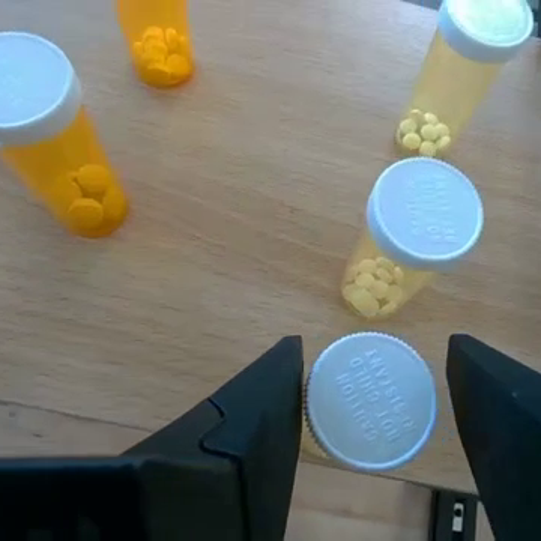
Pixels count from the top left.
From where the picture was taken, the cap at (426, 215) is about 110 millimeters away.
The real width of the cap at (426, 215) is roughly 26 millimeters.
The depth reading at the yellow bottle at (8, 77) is 106 millimeters.
